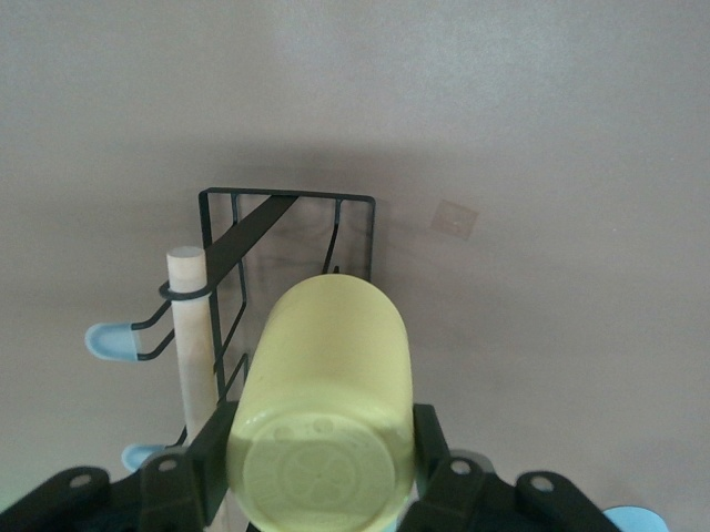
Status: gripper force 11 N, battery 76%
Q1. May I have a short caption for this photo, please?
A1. Yellow cup beside a black wire rack

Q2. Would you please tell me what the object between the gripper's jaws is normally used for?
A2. It is normally used for holding drinks.

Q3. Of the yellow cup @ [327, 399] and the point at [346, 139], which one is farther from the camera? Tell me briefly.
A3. The point at [346, 139] sits farther back.

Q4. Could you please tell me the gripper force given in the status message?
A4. 11 N

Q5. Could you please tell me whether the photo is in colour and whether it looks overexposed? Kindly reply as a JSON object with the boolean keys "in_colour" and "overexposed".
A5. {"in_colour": true, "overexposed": false}

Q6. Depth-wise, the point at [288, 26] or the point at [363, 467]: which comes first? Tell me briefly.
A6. The point at [363, 467] is closer to the camera.

